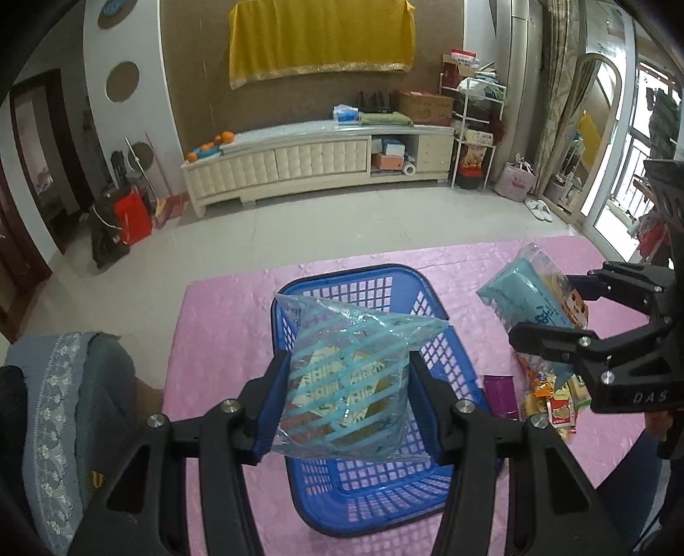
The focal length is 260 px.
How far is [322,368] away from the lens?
106mm

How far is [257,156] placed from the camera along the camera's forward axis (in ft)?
4.093

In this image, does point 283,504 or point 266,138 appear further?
point 266,138

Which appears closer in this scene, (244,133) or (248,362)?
(248,362)

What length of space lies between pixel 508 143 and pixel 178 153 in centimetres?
223.5

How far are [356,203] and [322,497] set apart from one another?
141.7 cm

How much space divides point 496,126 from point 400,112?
635mm

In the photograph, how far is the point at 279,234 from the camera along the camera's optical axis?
4.116 feet

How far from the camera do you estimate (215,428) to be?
0.061m

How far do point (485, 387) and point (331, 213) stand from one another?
3.979 feet

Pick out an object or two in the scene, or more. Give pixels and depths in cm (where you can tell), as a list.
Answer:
- pink cloth (222, 317): 40.7 cm
- grey cushion (64, 406)
- white cabinet (316, 163): 136.5 cm
- blue plastic basket (385, 505)
- purple pack (500, 394): 29.9 cm

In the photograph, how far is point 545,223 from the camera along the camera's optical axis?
1.389 meters

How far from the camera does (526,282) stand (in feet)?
0.401

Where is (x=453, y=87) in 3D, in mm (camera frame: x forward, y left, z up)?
(1226, -692, 1285)

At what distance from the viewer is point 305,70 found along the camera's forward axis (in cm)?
112.8

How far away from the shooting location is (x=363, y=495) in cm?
22.8

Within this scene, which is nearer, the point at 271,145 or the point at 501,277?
the point at 501,277

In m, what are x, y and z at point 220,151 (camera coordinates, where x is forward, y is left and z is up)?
(1.188, 0.691, 0.749)
